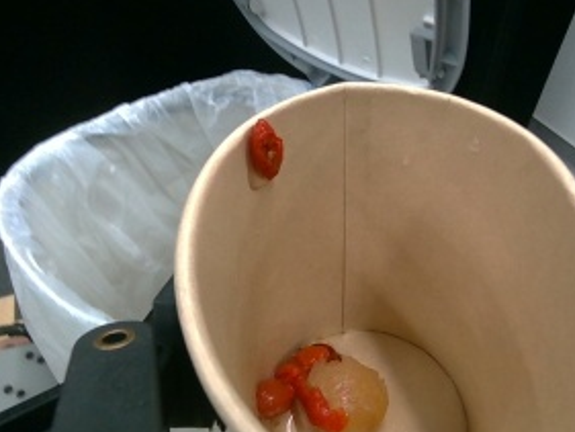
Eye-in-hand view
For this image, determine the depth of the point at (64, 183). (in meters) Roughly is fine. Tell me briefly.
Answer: The estimated depth of the point at (64, 183) from the camera is 0.28m.
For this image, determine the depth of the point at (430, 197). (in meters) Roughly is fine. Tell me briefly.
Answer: The estimated depth of the point at (430, 197) from the camera is 0.12m.
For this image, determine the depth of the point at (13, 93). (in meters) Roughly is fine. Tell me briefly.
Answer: The estimated depth of the point at (13, 93) from the camera is 1.20m.
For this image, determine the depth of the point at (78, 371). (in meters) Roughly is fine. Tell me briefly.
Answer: The estimated depth of the point at (78, 371) from the camera is 0.06m.
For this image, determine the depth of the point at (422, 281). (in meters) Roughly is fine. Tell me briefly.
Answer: The estimated depth of the point at (422, 281) from the camera is 0.14m.
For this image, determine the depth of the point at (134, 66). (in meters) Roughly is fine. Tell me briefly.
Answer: The estimated depth of the point at (134, 66) from the camera is 1.18m.
